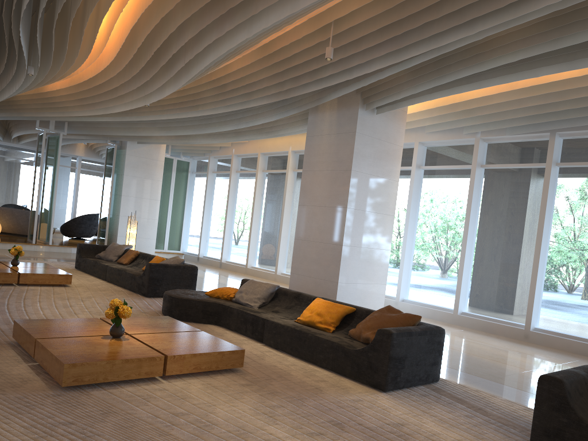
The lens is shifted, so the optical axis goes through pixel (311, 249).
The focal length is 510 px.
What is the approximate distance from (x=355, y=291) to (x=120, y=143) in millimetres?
10503

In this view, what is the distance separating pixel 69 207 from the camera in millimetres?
21758

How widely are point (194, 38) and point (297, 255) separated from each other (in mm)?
3992

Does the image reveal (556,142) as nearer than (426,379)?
No

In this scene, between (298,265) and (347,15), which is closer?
(347,15)

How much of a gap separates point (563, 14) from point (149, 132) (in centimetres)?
1116

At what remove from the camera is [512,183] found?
9.10 meters

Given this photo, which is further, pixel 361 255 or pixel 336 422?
pixel 361 255

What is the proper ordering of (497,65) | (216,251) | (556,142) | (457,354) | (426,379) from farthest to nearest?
1. (216,251)
2. (556,142)
3. (457,354)
4. (497,65)
5. (426,379)

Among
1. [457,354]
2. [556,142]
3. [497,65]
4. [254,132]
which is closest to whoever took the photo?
[497,65]

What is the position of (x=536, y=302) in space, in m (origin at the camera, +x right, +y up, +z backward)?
(3.75, -0.88, -8.51)

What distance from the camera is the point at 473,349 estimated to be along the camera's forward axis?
24.0 ft

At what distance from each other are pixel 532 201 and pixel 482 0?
4.88 metres

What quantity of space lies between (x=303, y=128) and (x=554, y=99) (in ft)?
15.7

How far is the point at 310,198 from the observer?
29.8 ft

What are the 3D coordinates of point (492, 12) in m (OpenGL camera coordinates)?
(1.69, 2.21, -4.76)

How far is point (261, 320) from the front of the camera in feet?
20.0

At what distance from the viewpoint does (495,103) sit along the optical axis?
851 centimetres

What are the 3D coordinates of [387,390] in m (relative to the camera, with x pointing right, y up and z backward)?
(0.69, -1.29, -4.65)

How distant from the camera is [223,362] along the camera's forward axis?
4645 millimetres

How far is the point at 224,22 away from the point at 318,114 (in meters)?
3.33

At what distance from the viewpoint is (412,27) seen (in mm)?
5403

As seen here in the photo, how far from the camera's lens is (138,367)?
4104 mm
